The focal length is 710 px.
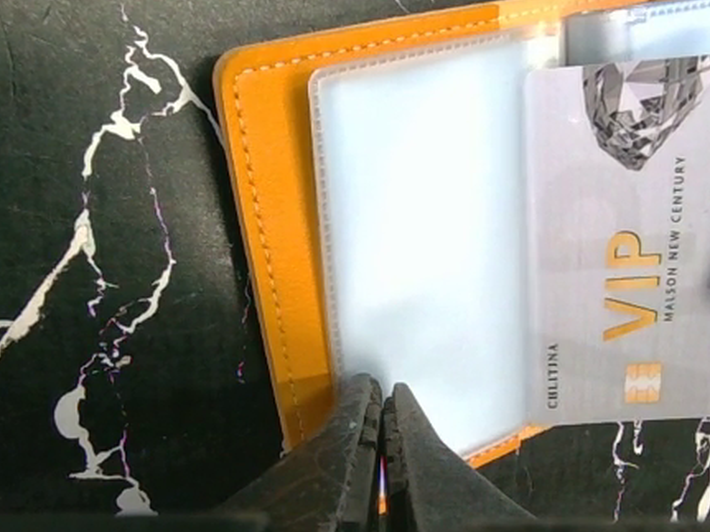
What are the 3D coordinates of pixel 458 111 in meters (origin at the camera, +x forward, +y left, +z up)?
(0.137, -0.020, 0.029)

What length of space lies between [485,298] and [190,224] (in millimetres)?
62

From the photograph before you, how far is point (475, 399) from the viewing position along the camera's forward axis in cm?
15.7

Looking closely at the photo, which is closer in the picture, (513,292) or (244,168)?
(244,168)

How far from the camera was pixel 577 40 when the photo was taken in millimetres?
146

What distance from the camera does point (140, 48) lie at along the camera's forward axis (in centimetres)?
11.8

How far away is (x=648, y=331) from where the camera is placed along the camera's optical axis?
16.1cm

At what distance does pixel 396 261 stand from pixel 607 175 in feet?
0.159

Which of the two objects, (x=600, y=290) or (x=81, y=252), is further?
(x=600, y=290)

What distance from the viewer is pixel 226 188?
13.0 centimetres

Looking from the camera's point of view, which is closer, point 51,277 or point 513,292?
point 51,277

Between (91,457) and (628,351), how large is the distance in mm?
118

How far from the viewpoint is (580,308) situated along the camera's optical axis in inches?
6.20

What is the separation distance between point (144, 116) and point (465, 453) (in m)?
0.100

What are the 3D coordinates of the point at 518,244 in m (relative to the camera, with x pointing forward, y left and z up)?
(0.150, -0.035, 0.004)

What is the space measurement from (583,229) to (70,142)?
0.333 ft

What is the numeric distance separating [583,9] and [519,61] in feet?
0.069

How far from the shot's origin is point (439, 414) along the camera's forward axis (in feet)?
0.506

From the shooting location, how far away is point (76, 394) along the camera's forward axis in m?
0.127

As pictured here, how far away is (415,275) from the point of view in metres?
0.143

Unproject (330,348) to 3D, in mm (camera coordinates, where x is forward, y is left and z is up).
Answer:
(141, 5, -16)
